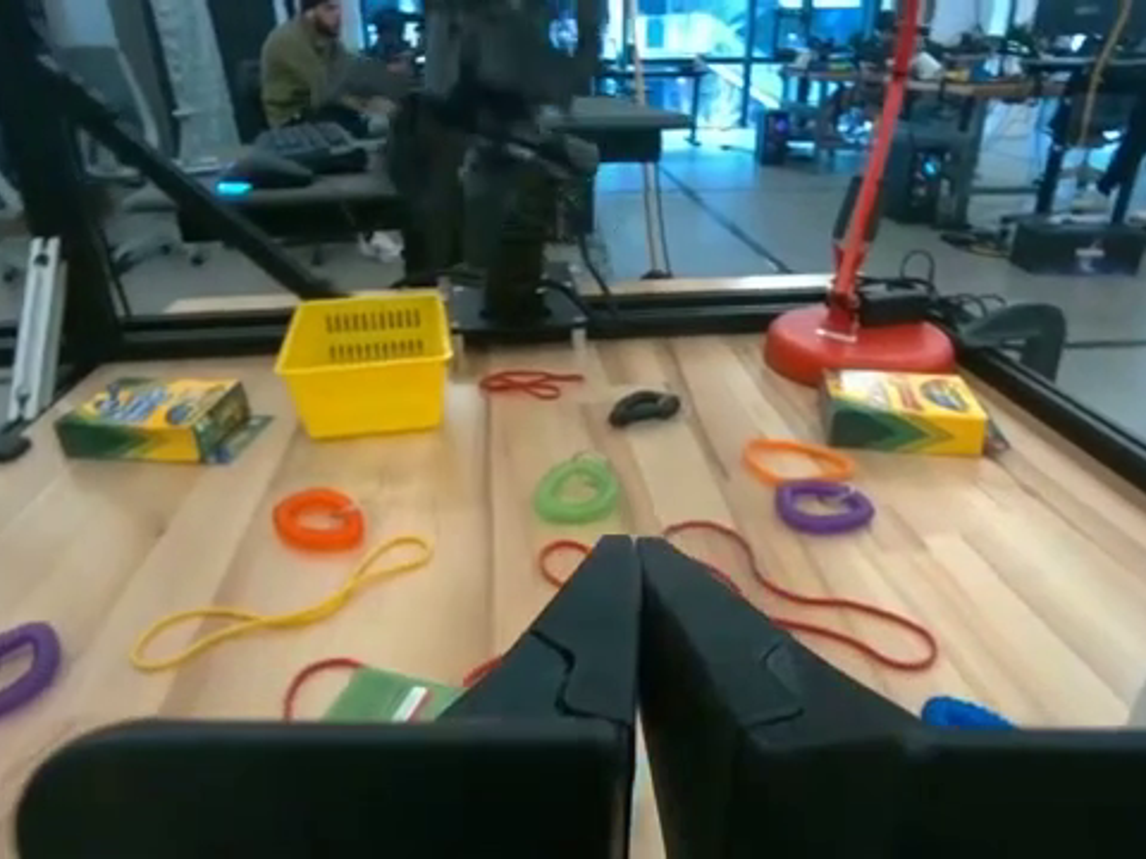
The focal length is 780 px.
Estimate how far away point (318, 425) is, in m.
0.52
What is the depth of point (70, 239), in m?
0.62
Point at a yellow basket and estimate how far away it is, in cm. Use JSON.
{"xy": [356, 335], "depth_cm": 62.2}
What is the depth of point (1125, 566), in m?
0.40
